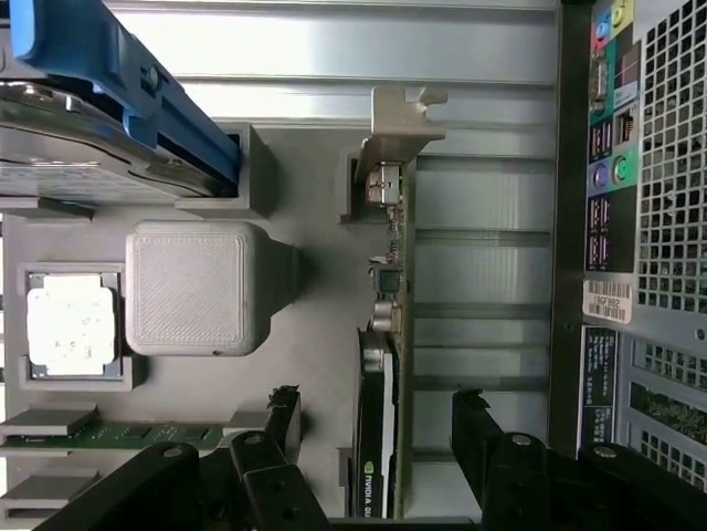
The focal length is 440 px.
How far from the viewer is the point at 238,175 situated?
0.622ft

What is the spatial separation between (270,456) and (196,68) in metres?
0.213

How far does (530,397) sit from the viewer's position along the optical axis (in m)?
0.236

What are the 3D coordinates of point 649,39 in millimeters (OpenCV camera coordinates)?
(120, -94, 174)

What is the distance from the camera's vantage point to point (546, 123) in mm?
231

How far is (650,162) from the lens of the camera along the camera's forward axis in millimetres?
174

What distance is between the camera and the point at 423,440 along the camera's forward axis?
0.239 m

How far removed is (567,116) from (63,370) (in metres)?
0.282

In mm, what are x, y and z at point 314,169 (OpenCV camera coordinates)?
(-20, -53, 229)

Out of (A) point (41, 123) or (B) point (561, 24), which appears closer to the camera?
(A) point (41, 123)

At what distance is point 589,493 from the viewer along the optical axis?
87 mm

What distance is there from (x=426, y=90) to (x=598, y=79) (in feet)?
0.476

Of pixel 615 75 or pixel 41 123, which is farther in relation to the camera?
pixel 615 75

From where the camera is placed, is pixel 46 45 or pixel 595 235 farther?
pixel 595 235

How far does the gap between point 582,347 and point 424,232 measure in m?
0.100

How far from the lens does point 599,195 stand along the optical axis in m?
0.207

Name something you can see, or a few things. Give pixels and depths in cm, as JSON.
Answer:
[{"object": "gpu", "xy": [400, 332], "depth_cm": 15.2}, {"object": "memory stick", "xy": [122, 435], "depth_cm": 21.4}, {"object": "grey block", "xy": [200, 289], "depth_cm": 8.9}, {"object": "hard drive", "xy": [67, 145], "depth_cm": 10.8}, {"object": "square processor chip", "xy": [72, 322], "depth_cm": 21.4}]

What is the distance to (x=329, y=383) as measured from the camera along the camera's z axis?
232mm
